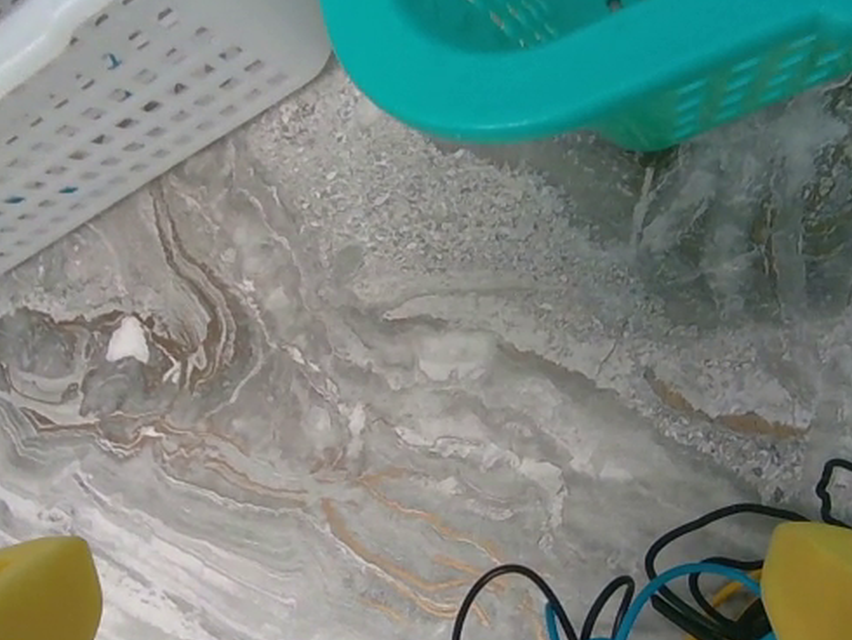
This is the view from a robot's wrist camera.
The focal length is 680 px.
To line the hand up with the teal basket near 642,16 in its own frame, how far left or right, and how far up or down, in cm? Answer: Right by 2.8 centimetres, up by 6.8 centimetres.
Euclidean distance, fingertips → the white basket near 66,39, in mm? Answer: 131 millimetres.
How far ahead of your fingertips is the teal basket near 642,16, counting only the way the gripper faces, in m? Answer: 0.026 metres.
